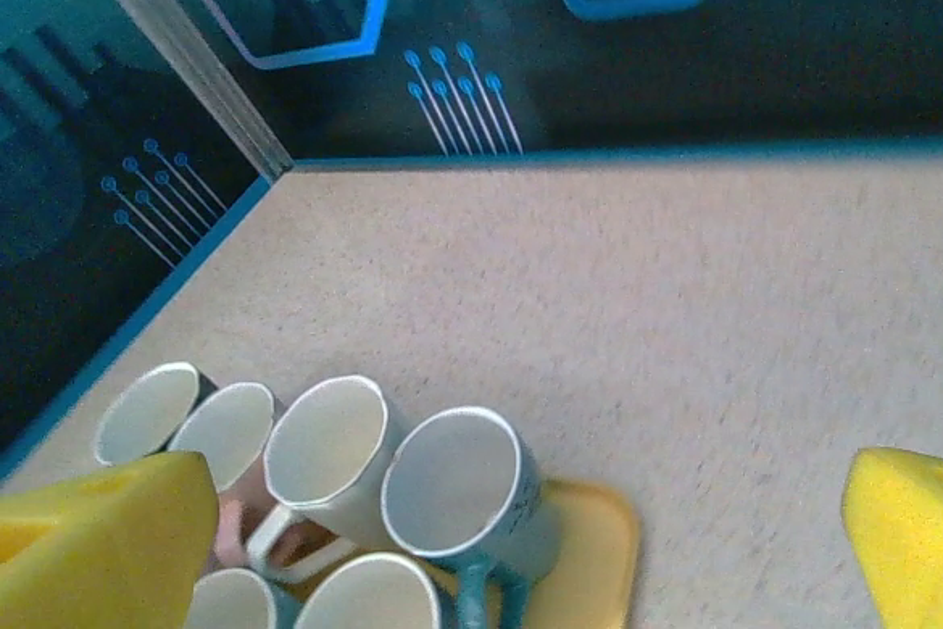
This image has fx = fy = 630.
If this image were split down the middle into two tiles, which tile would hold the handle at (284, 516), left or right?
left
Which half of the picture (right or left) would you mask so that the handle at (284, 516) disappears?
left
